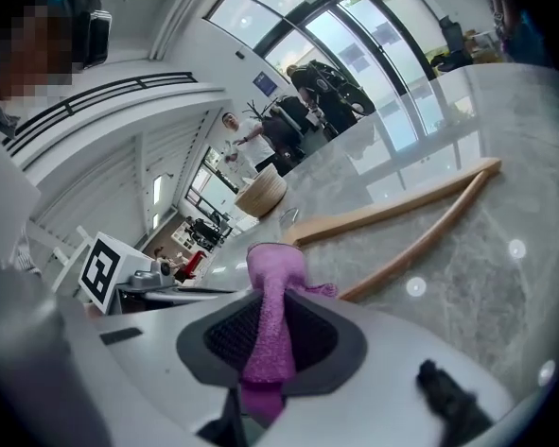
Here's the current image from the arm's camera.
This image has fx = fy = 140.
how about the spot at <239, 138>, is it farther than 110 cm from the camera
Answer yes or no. yes
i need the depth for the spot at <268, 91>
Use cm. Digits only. 215
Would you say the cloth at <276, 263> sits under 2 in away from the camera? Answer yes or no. no
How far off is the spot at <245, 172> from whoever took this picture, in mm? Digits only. 3137
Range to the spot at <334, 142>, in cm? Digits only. 47
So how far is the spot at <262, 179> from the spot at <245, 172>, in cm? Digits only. 304
